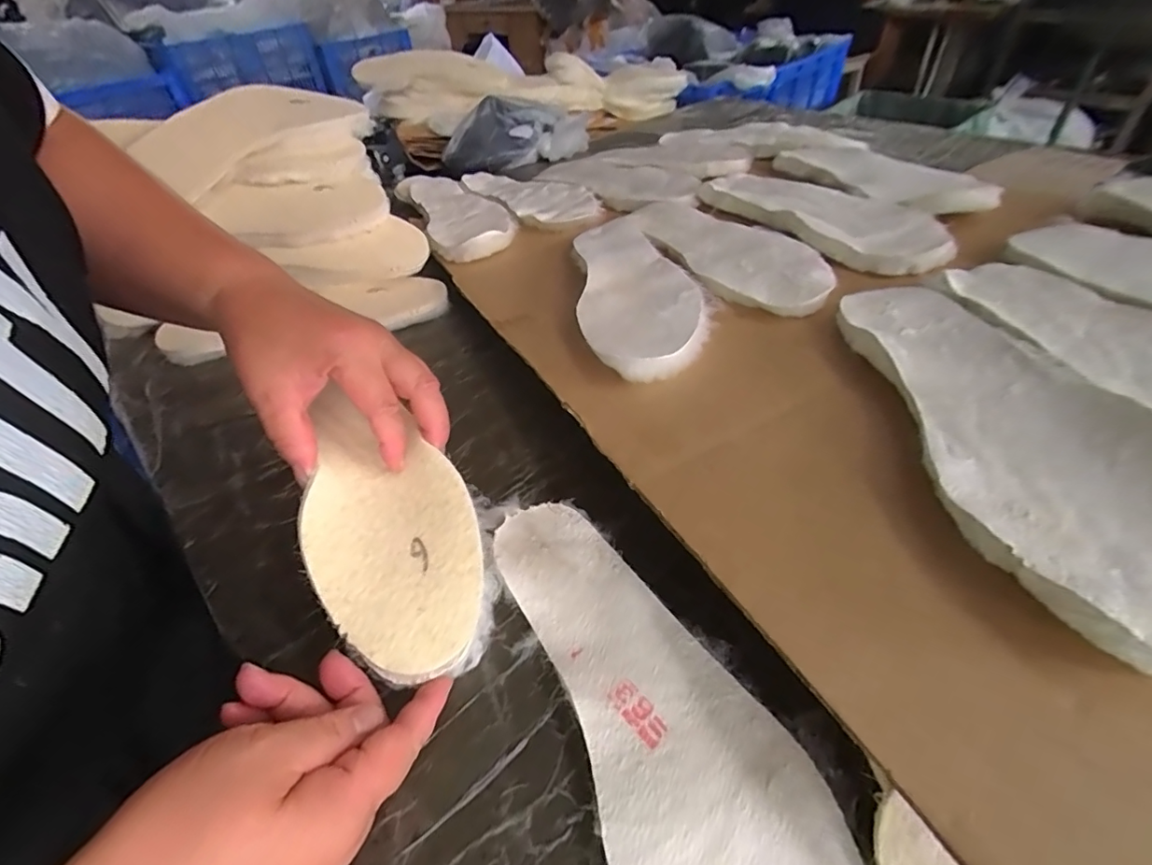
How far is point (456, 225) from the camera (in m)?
0.651
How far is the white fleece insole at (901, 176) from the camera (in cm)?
55.9
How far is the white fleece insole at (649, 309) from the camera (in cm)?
44.6
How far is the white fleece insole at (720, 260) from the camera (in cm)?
47.9
